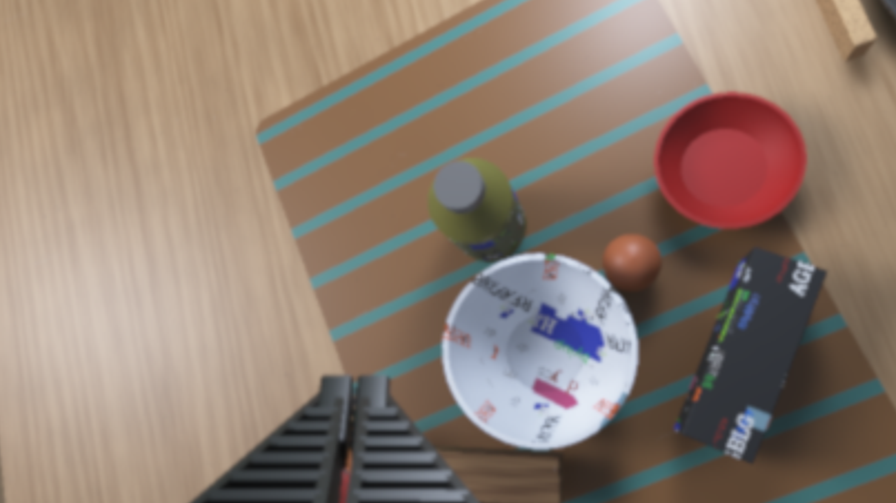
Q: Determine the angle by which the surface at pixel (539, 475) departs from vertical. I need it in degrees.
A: 90
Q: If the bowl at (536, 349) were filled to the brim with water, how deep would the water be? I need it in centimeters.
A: 5.7
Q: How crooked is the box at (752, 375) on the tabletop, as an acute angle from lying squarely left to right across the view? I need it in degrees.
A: 67
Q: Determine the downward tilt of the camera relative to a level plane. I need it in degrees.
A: 73
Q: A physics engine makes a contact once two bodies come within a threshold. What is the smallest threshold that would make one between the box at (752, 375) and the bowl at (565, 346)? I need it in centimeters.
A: 3.8
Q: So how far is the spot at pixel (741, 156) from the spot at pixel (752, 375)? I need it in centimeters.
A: 16.0
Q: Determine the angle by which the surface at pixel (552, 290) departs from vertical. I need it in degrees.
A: 36
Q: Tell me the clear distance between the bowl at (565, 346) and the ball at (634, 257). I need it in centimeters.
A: 1.5
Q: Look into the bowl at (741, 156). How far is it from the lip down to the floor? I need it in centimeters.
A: 2.0
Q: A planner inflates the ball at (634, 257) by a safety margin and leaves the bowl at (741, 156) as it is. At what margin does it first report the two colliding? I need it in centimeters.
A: 2.7
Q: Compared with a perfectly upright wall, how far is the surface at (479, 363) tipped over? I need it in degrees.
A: 34
